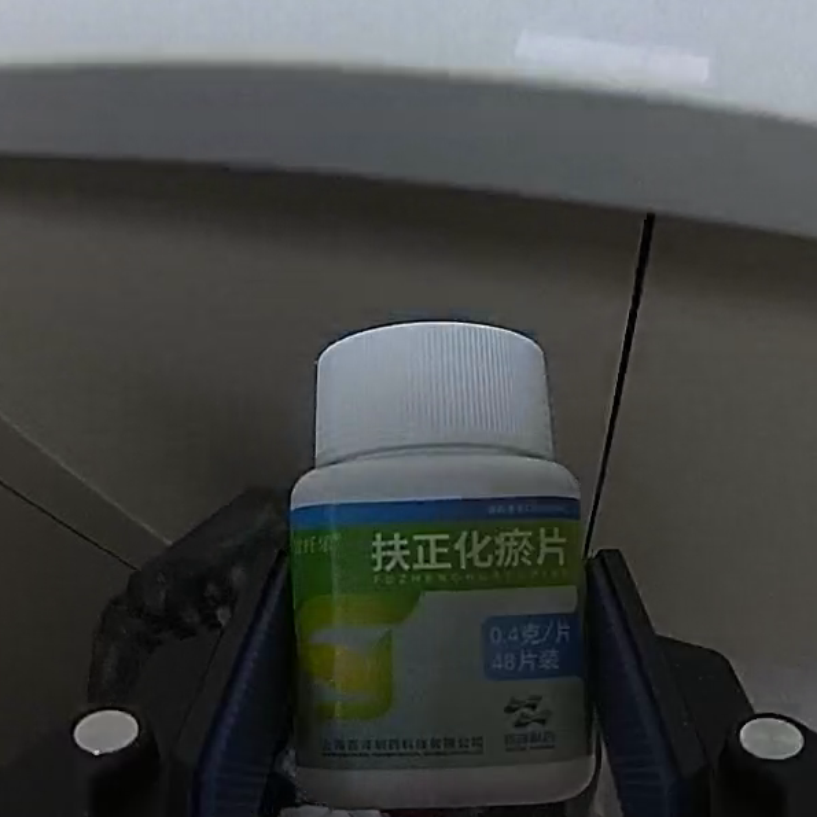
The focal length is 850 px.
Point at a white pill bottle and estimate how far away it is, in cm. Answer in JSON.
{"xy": [438, 529], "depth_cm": 10.2}
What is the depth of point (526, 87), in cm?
16.7
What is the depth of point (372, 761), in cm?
9.6
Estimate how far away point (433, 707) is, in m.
0.095
